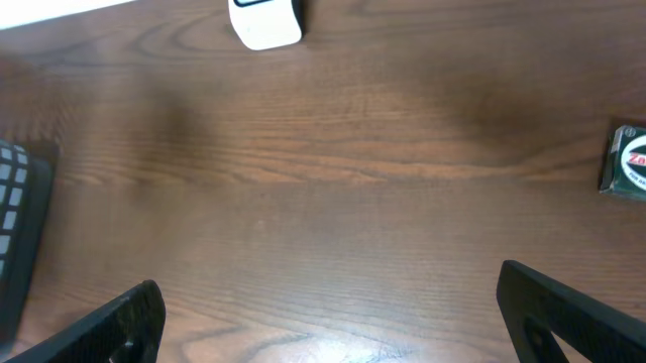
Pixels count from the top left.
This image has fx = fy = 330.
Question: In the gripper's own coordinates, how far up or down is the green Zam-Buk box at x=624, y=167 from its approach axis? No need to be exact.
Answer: down 0.04m

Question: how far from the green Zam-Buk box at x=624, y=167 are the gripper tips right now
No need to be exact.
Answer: 0.35m

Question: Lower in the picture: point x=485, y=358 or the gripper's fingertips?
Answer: point x=485, y=358

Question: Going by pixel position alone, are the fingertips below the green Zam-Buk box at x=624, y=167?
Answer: yes

